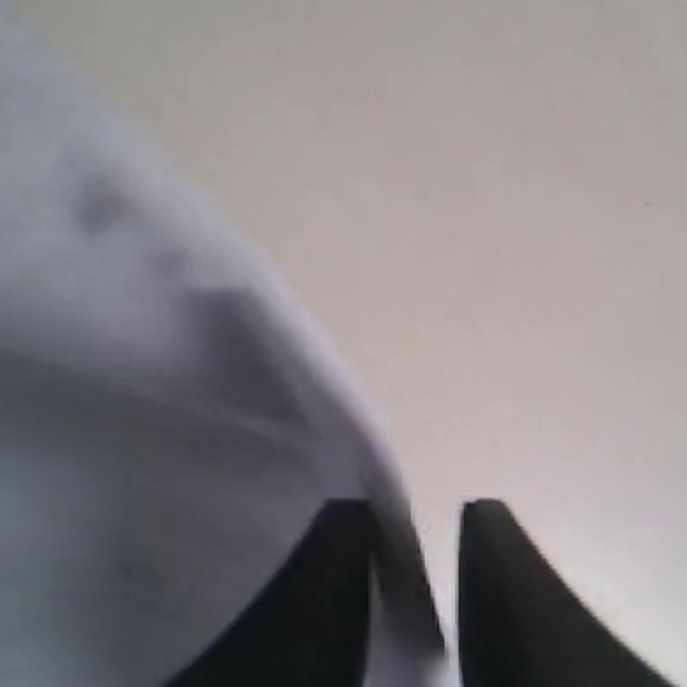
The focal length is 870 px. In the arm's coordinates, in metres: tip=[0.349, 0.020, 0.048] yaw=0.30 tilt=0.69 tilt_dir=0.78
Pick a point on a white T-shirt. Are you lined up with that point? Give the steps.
White T-shirt: pixel (45, 461)
Spot straight below the gripper: (189, 453)
Error right in the picture ≈ -0.028 m
Error up in the picture ≈ 0.001 m
Picture right, in the arm's axes = (cos(yaw), sin(yaw)) = (cos(0.30), sin(0.30)) = (0.955, 0.296)
Picture up, in the arm's axes = (-sin(yaw), cos(yaw)) = (-0.296, 0.955)
Move = error right × picture right + error up × picture up = -0.028 × (0.955, 0.296) + 0.001 × (-0.296, 0.955) = (-0.027, -0.007) m
Goal = tip + move = (0.349, 0.020) + (-0.027, -0.007) = (0.322, 0.013) m
Length of the move = √((-0.027)² + (-0.007)²) = 0.028 m
Lined up (within 0.02 m)? 0.028 ≥ 0.02, so no
